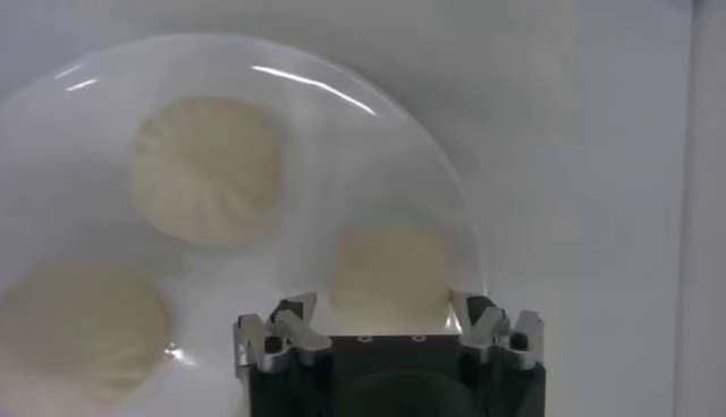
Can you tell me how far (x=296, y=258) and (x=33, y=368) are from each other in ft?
0.501

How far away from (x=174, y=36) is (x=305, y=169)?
0.103 meters

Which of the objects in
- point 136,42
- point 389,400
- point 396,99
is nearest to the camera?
point 389,400

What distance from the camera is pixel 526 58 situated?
270 mm

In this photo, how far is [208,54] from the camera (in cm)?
21.1

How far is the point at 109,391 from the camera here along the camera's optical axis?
20.9cm

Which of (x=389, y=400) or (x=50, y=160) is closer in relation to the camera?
(x=389, y=400)

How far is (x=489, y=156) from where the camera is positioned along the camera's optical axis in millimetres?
265

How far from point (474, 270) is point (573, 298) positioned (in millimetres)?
88

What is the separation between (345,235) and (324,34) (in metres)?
0.131

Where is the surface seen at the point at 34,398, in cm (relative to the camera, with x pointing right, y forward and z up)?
(-17.9, 20.0, -9.9)

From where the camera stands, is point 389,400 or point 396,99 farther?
point 396,99

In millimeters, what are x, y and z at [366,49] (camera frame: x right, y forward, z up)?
(1, 244, 109)

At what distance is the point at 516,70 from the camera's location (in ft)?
0.881

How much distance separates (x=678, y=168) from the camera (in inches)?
12.18

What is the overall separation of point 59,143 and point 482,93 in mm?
260

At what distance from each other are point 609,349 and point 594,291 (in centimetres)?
4.9

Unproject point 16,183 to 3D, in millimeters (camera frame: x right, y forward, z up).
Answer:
(-216, 229, 20)

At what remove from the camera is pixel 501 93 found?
0.266m

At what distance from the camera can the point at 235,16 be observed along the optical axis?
227 millimetres

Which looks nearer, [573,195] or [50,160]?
[50,160]

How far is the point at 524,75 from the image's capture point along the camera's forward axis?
0.270 meters

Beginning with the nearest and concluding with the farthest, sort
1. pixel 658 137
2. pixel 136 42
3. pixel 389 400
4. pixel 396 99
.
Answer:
pixel 389 400, pixel 136 42, pixel 396 99, pixel 658 137
